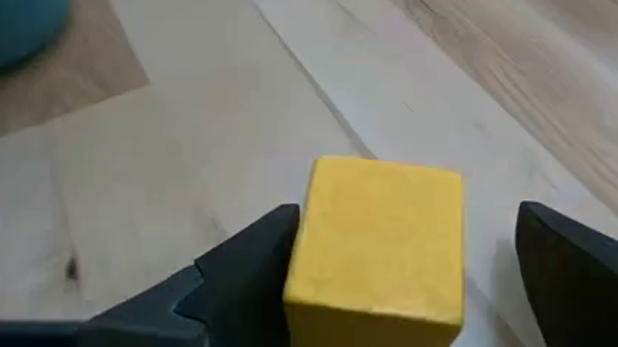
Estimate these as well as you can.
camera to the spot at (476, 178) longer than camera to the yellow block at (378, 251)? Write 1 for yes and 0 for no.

1

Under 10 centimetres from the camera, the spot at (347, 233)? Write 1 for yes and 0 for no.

1

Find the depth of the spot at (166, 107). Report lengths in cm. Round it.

Seen from the camera, the spot at (166, 107) lies at a depth of 15 centimetres.

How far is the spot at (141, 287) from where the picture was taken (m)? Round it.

In this image, the depth of the spot at (141, 287) is roughly 0.12 metres.

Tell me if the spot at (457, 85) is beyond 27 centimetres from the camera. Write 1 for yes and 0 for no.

0

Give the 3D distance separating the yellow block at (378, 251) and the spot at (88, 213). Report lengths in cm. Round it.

The distance separating the yellow block at (378, 251) and the spot at (88, 213) is roughly 8 centimetres.

